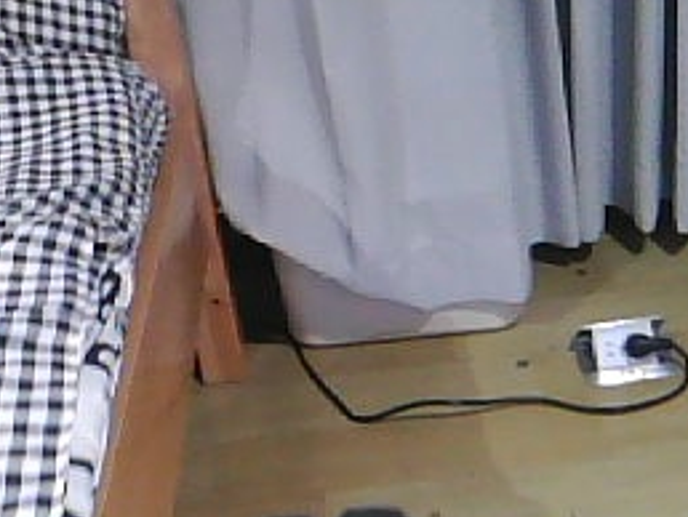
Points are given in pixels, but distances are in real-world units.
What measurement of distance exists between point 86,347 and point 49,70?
1.654 feet

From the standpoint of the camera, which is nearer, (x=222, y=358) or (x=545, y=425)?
(x=545, y=425)

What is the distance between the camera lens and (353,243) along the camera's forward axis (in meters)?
1.72

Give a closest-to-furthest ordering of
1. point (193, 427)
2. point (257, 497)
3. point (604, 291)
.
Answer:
point (257, 497) < point (193, 427) < point (604, 291)

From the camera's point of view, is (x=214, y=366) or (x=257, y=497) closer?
(x=257, y=497)

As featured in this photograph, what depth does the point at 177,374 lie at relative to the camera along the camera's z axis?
1.34 m

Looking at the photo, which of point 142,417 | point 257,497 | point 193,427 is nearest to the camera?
point 142,417

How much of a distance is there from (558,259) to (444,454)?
0.48 m

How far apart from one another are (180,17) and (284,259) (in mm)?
352

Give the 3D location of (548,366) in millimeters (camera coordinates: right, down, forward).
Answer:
(273, 145, 1769)

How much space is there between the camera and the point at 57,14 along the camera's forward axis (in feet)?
4.97

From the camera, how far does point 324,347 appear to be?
6.145 feet

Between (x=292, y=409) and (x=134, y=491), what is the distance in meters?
0.69

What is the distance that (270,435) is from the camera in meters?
1.71

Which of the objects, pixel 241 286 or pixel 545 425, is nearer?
pixel 545 425

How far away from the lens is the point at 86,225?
3.547ft

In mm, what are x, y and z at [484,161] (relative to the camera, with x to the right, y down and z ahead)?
(182, -126, 1722)

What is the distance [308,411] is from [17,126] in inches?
23.64

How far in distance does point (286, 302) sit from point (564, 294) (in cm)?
40.6

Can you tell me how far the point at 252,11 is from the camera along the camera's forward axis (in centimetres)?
166.8

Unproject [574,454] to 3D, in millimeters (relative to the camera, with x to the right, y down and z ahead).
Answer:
(280, 238, 1604)

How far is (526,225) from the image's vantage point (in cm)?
183.7

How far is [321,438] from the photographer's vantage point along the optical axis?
169.3cm
